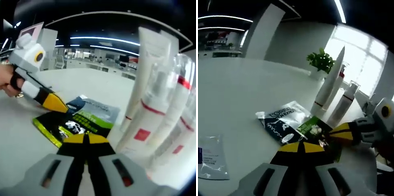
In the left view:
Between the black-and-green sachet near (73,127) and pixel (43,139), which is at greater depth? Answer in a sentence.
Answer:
Seen from the camera, of the black-and-green sachet near (73,127) and pixel (43,139) the further one is the black-and-green sachet near (73,127).
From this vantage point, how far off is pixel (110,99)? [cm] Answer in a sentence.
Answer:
Looking through the camera, pixel (110,99) is about 28.9 cm away.
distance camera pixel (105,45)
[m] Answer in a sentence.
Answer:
Pixel (105,45) has a depth from the camera of 4.113 m.
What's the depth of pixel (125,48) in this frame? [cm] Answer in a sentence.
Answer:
The range from the camera to pixel (125,48) is 399.2 cm.
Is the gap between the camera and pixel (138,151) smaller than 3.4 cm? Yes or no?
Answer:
No.
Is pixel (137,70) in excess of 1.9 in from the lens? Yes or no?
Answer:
Yes.
